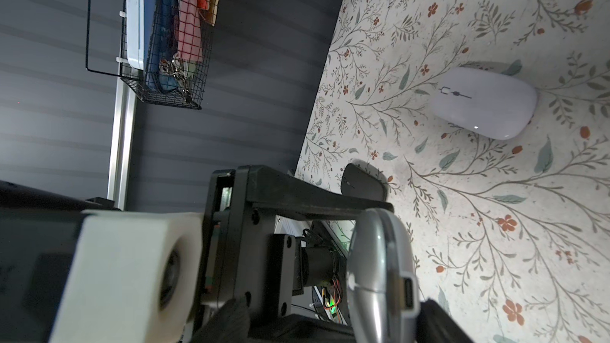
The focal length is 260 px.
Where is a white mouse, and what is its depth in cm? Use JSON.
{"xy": [487, 103], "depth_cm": 25.6}
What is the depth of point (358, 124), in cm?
47.2
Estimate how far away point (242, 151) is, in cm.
64.5
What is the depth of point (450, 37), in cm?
32.7
